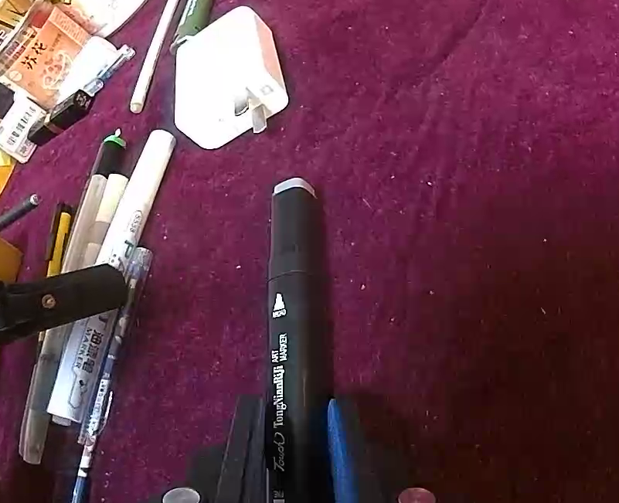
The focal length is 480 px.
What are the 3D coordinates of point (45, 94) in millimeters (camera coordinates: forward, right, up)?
(337, -217, 135)

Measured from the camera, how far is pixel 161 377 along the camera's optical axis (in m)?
0.17

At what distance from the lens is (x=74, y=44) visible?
33.3 centimetres

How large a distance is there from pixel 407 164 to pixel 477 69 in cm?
4.6

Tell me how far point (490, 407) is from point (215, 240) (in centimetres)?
11.8

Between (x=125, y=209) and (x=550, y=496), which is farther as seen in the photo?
(x=125, y=209)

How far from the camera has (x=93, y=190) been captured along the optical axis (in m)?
0.22

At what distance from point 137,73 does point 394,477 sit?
30.4 centimetres

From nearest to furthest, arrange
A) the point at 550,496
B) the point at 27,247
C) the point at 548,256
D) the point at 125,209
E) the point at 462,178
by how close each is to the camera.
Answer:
the point at 550,496
the point at 548,256
the point at 462,178
the point at 125,209
the point at 27,247

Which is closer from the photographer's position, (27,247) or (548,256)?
(548,256)

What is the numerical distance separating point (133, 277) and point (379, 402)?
118 millimetres

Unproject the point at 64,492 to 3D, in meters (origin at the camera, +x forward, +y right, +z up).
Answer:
(0.165, -0.105, -0.102)

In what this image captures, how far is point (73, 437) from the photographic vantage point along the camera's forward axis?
175mm

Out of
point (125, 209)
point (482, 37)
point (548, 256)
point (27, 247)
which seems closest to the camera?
point (548, 256)

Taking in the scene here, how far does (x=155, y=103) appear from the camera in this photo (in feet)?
0.85

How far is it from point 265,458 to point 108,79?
0.31m

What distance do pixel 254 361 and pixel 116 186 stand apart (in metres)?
0.13

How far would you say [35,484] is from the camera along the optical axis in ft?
0.58

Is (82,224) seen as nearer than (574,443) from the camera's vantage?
No

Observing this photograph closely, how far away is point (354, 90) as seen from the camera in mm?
178

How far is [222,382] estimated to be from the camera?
0.490 ft

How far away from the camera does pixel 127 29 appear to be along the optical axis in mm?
357

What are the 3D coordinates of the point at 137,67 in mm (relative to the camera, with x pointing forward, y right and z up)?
(302, -119, 131)
